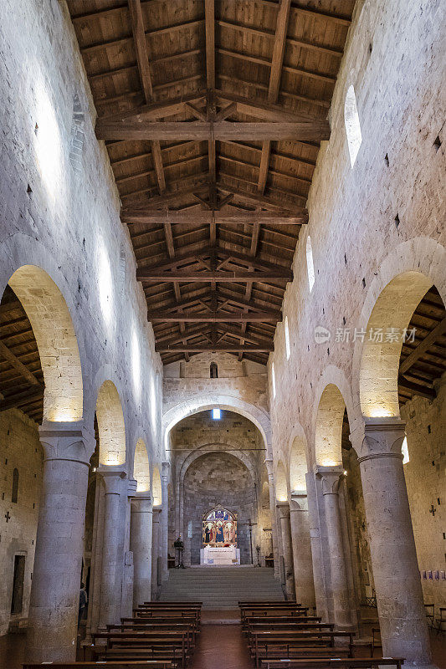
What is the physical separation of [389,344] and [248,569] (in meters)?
20.8

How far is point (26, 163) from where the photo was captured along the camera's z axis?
7922 millimetres

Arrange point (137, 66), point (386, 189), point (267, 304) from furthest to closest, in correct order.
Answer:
point (267, 304) > point (137, 66) > point (386, 189)

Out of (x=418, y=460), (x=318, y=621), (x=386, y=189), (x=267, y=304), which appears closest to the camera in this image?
(x=386, y=189)

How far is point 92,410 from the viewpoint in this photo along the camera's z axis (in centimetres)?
1108

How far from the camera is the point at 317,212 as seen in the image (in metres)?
14.8

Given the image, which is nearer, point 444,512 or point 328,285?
point 328,285

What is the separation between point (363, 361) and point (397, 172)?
3.40m

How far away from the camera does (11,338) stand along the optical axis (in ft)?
47.5

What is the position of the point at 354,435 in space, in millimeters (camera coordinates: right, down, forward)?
(2447, 1878, 10469)

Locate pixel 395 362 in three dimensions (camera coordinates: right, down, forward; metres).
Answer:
(3.06, 0.50, 9.96)

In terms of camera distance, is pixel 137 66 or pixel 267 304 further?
pixel 267 304

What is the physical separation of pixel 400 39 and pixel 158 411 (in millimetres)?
19921

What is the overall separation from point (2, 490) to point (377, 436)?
13.6 m

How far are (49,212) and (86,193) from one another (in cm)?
295

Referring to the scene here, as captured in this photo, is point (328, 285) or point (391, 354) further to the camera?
point (328, 285)

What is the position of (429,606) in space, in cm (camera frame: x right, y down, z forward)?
(614, 809, 1669)

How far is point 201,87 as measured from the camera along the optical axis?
543 inches

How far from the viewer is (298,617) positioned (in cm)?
1462

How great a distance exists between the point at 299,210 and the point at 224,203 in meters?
2.35

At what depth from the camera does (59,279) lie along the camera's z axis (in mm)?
9383

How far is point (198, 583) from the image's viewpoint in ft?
83.3

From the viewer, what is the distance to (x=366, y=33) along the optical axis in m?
10.1
